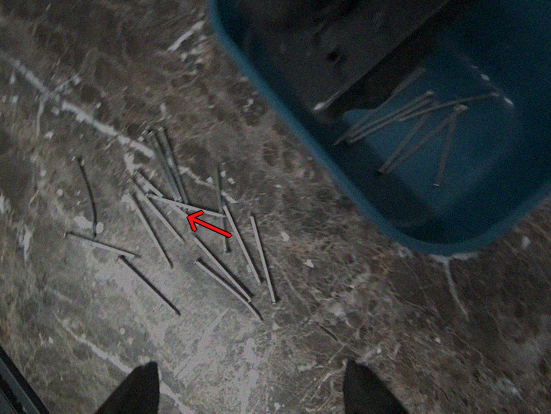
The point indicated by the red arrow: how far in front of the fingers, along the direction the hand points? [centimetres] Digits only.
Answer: 16.3
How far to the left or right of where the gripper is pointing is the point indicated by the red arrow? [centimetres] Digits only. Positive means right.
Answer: -5.3
